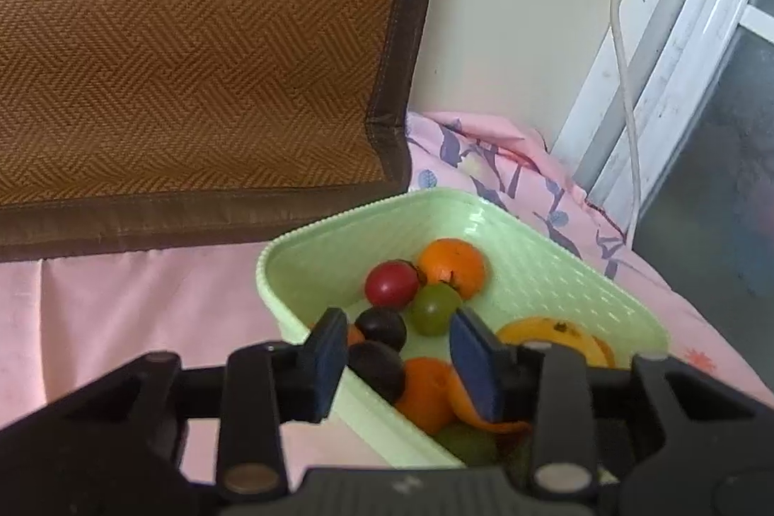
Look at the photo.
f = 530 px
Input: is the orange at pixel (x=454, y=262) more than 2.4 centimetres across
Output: Yes.
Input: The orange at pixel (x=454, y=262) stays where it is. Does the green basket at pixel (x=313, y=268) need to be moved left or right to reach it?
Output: Right.
